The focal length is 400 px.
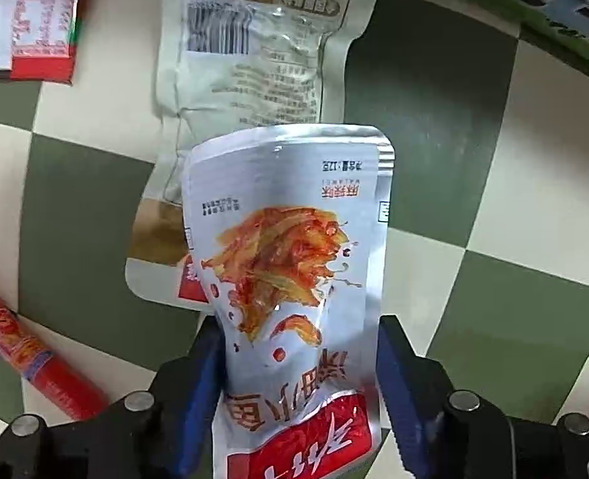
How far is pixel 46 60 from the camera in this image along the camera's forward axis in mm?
119

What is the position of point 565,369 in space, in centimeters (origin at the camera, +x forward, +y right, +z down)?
(15.2, 13.1, 6.5)

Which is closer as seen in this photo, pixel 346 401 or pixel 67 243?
pixel 346 401

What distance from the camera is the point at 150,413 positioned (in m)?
0.074

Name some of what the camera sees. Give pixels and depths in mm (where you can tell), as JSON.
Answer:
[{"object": "silver snack pouch", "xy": [289, 274], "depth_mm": 101}, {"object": "clear pale pouch", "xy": [257, 41]}, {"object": "red-white sachet", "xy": [37, 2], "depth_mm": 109}]

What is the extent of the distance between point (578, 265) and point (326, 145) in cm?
13.0

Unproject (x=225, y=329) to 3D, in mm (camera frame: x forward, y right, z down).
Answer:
(104, -19, 25)

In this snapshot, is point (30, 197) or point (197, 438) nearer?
point (197, 438)

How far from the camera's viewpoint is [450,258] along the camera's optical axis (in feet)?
0.459

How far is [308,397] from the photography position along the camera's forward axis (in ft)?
0.355

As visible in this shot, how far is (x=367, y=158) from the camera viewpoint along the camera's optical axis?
99 mm

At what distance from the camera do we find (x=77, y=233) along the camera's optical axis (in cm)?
14.1

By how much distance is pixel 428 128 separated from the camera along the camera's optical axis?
13.0cm

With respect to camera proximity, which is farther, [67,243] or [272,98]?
[67,243]

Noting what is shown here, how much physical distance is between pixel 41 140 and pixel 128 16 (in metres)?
0.060

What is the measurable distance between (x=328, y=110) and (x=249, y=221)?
48mm

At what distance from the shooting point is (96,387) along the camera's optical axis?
156 millimetres

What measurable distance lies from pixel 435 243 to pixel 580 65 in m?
0.102
